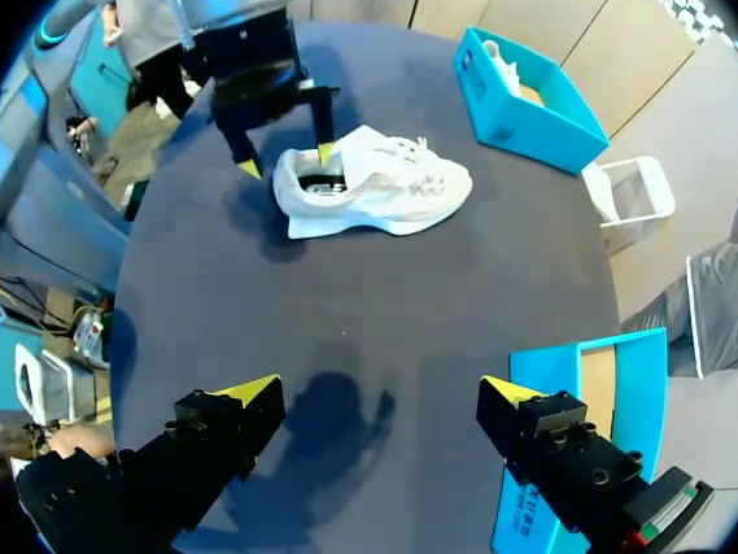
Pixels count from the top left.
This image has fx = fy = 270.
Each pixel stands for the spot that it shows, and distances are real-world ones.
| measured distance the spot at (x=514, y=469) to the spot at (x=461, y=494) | 0.35 metres |
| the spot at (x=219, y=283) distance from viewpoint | 0.35 metres |
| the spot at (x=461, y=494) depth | 0.29 metres |
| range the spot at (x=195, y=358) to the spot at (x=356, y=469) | 0.26 metres |
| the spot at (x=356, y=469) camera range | 0.29 metres |
